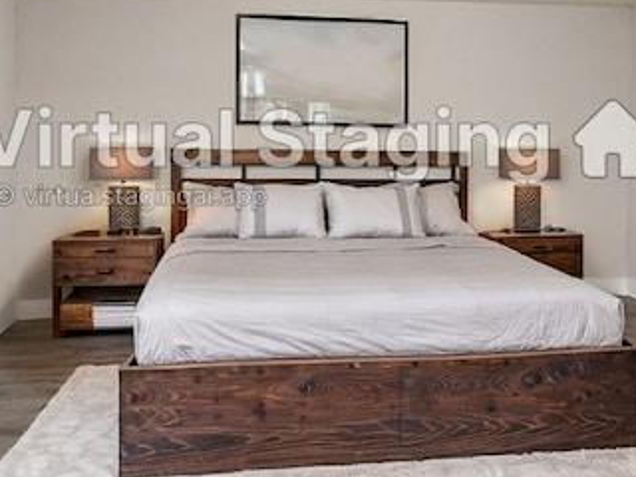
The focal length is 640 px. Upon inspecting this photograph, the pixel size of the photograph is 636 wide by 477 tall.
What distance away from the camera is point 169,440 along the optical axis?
2548mm

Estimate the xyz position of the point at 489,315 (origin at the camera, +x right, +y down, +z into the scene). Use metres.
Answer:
(0.70, 0.30, 2.83)

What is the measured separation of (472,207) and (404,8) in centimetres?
168

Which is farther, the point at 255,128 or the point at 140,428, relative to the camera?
the point at 255,128

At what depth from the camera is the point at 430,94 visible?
203 inches

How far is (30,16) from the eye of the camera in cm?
441

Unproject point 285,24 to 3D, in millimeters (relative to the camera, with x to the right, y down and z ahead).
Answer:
(-257, -1656, 4775)

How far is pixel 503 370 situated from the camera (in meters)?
2.79

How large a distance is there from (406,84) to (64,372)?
128 inches

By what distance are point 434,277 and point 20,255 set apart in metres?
3.18

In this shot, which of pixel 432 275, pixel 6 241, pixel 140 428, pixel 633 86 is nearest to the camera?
pixel 140 428

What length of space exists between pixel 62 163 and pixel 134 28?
116cm

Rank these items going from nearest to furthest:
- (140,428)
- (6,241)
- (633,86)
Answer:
(140,428), (6,241), (633,86)

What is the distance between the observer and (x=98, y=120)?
4605mm

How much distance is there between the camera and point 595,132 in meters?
5.53

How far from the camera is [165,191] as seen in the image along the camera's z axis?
4.77m

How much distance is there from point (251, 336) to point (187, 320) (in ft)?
0.86

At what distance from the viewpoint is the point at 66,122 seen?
456cm

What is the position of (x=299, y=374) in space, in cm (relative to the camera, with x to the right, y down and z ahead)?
(-9, 52, 262)

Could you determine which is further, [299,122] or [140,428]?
[299,122]

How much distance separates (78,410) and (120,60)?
103 inches

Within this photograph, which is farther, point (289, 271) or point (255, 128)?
point (255, 128)

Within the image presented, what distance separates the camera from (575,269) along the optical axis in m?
5.07
